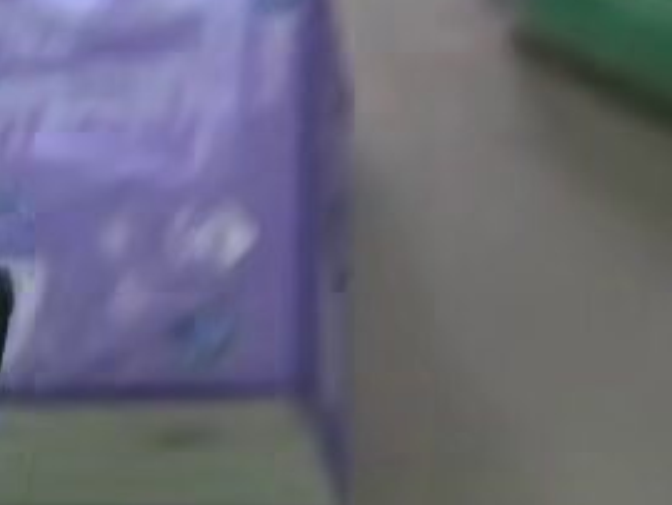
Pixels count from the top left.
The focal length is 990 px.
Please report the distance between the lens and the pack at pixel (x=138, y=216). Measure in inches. 7.3 in
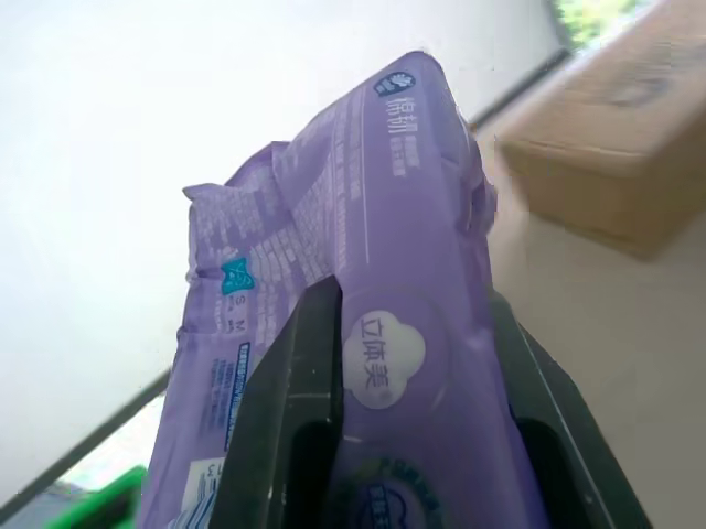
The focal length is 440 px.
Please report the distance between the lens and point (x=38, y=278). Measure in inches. 27.5 in
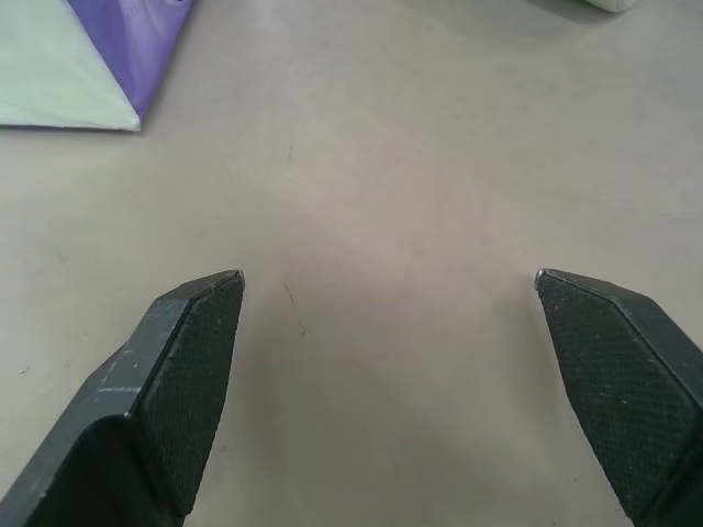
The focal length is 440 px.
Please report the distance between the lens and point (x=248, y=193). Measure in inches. 5.2 in
